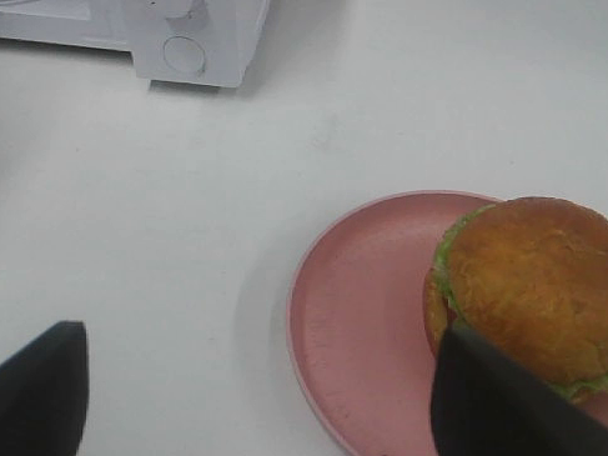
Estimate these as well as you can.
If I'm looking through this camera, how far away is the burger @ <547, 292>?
287 millimetres.

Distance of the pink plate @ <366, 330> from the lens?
386 millimetres.

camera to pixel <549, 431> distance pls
88 millimetres.

